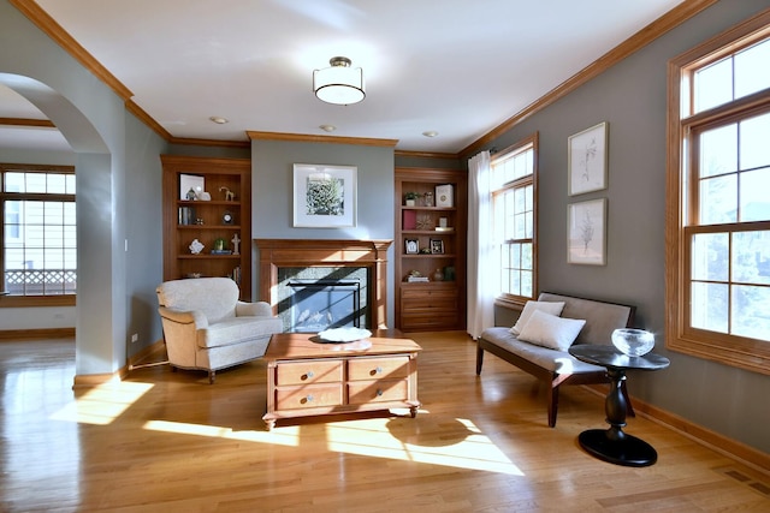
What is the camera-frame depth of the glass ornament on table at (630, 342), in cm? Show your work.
Edges: (611, 339), (654, 344)
True size parallel to the image plane ≈ 26.4 cm
Size in the image = √((654 − 611)² + (344 − 339)²) = 43 px
Focal length ≈ 370 px
Distance from the camera = focal length × true size ÷ size in the image = 370 × 26.4 ÷ 43 = 227.2 cm
